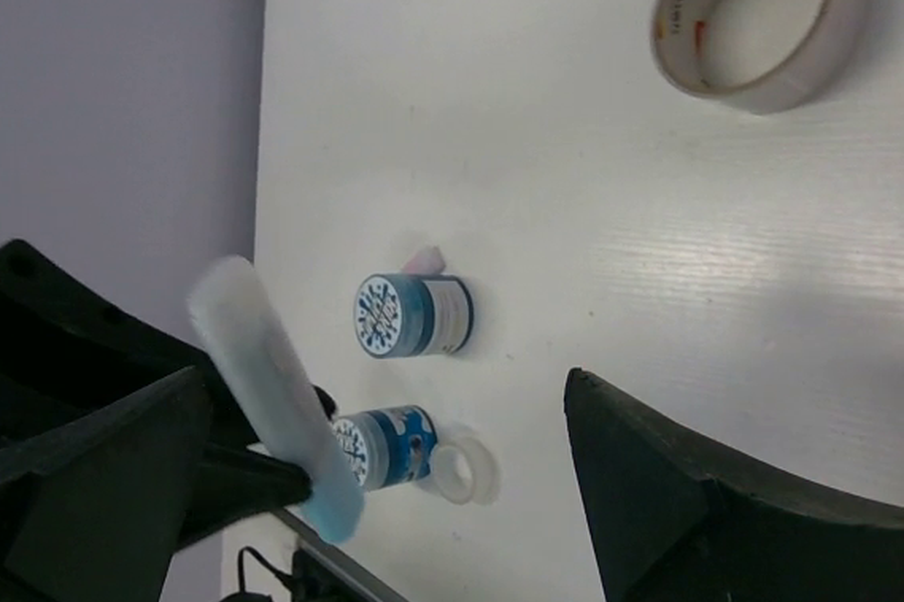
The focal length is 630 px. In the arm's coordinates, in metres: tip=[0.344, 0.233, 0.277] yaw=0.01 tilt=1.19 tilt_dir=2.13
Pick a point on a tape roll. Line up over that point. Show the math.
Tape roll: pixel (760, 15)
Where the gripper would land: (810, 357)
Gap right in the picture ≈ -0.015 m
Gap up in the picture ≈ 0.176 m
Picture right, in the arm's axes = (cos(yaw), sin(yaw)) = (cos(0.01), sin(0.01)) = (1.000, 0.010)
Picture up, in the arm's axes = (-sin(yaw), cos(yaw)) = (-0.010, 1.000)
Move = gap right × picture right + gap up × picture up = -0.015 × (1.000, 0.010) + 0.176 × (-0.010, 1.000) = (-0.017, 0.176) m
Target = tip + move = (0.344, 0.233) + (-0.017, 0.176) = (0.327, 0.409) m
Distance to move = √((-0.017)² + 0.176²) = 0.177 m
Lined up before the move (within 0.02 m)? 0.177 ≥ 0.02, so no
